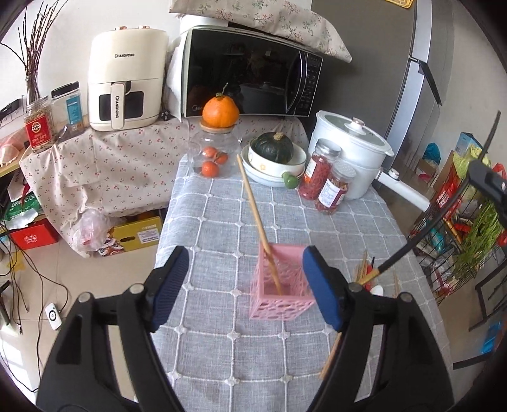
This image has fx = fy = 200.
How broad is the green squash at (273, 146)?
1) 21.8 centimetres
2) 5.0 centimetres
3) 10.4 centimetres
3
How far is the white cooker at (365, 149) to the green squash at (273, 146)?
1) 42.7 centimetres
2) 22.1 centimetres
2
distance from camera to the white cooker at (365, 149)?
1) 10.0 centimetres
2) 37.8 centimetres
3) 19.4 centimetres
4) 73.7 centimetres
2
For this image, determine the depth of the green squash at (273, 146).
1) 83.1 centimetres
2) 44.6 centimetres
2
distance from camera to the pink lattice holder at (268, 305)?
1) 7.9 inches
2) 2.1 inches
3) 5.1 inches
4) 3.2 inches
1
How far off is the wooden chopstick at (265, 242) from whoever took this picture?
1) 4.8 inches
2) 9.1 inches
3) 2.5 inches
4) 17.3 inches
2
